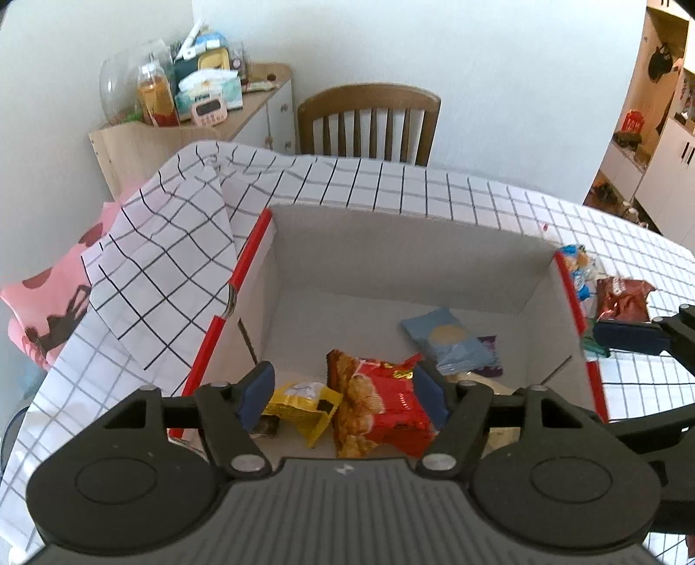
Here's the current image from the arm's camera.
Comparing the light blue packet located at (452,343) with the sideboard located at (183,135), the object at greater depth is the sideboard.
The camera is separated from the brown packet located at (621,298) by 30.0 cm.
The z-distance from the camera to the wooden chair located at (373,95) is 80.3 cm.
